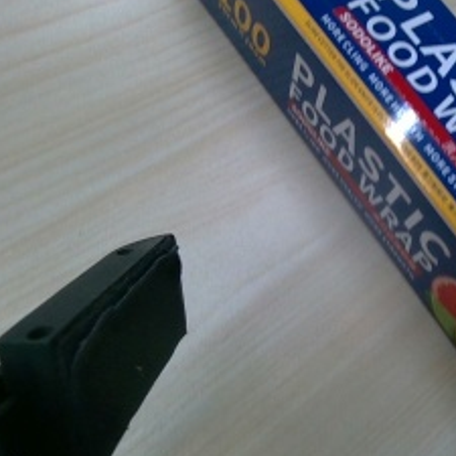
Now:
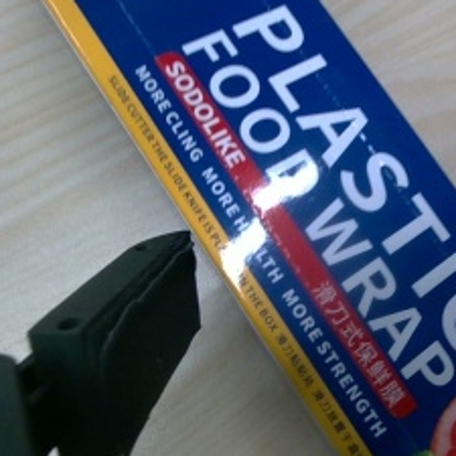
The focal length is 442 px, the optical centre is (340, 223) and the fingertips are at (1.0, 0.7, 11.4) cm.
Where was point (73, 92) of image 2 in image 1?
[222, 58]
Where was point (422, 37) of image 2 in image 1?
out of view
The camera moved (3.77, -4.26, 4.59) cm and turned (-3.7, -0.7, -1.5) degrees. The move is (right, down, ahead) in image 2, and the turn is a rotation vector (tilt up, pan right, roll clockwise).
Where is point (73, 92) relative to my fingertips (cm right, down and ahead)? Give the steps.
In image 1: (222, 58)
Lens distortion: small
With the camera's turn undone = (222, 58) rotated by (3.7, 0.7, 1.5) degrees = (229, 22)
Disparity in x = 229 − 73 = 156 px
Pixels from centre = 229 − 340 = -111 px
Depth = (focal length × move right − pixels from centre × move ahead) ÷ disparity = (442 × 3.77 − (-111) × 4.59) ÷ 156 = (1666.34 − (-509.49)) ÷ 156 = 2175.83 ÷ 156 = 13.9 cm
Right of the camera ≈ -8.5 cm
Down from the camera ≈ -4.2 cm
Offset = (right, down, depth) − fingertips = (-8.5, -4.2, 13.9) − (1.0, 0.7, 11.4) = (-9.5, -4.9, 2.5) cm
Between the fingers? no
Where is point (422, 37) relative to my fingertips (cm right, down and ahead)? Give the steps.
In image 1: out of view, so can't triangulate
Depth by eye ≈ 16.7 cm
Right of the camera = (x − centre x) × depth ÷ focal length = (422 − 340) × 16.7 ÷ 442 = 3.1 cm
Down from the camera = (y − centre y) × depth ÷ focal length = (37 − 223) × 16.7 ÷ 442 = -7.0 cm
Offset = (right, down, depth) − fingertips = (3.1, -7.0, 16.7) − (1.0, 0.7, 11.4) = (2.1, -7.7, 5.3) cm
Between the fingers? no
